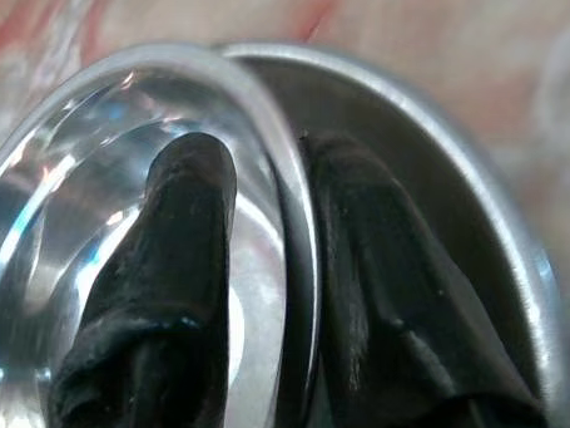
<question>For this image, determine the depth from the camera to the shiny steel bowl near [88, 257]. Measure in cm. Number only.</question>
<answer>16.9</answer>
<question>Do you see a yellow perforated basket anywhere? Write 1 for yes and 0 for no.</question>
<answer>0</answer>
